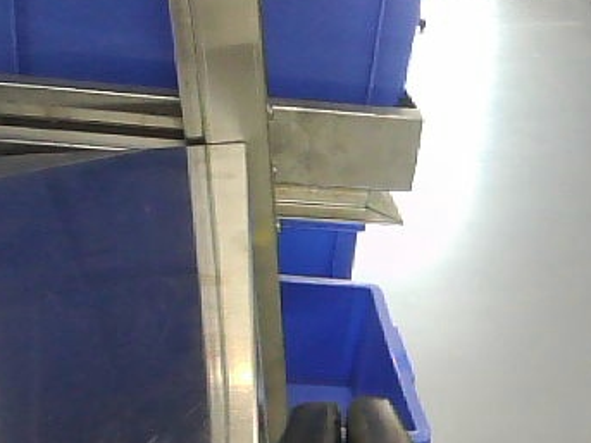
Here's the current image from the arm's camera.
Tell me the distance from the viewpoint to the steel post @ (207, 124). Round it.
0.7m
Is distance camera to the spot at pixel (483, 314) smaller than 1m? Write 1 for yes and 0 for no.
0
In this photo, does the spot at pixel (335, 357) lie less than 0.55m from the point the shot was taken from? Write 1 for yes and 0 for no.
0
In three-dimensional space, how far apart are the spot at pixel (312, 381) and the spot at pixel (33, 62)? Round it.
0.8m
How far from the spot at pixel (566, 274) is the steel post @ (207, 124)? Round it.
1.5m
